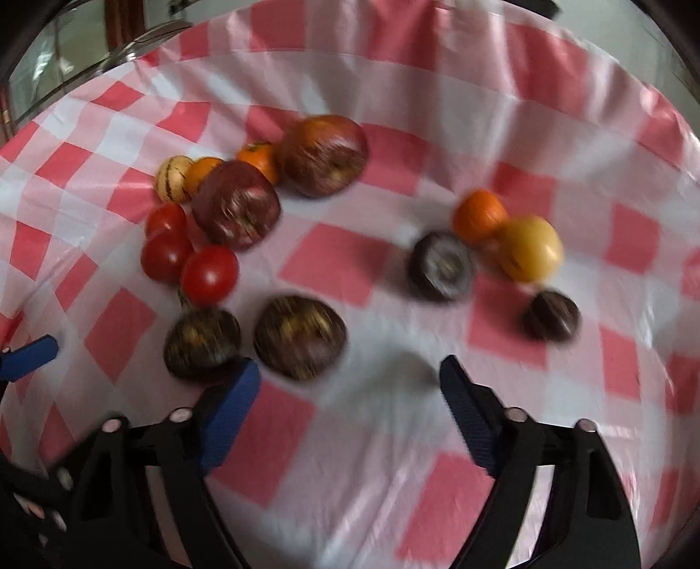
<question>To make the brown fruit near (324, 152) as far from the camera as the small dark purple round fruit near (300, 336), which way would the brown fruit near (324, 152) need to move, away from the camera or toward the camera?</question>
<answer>toward the camera</answer>
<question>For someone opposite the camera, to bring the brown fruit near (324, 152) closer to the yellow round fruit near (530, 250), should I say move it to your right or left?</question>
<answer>left</answer>
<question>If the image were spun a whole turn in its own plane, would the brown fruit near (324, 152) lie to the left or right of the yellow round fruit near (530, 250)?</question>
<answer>left</answer>
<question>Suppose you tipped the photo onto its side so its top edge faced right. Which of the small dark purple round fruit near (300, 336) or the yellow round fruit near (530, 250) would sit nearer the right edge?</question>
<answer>the yellow round fruit</answer>
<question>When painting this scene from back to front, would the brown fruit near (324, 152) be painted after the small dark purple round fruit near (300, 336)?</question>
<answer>no</answer>
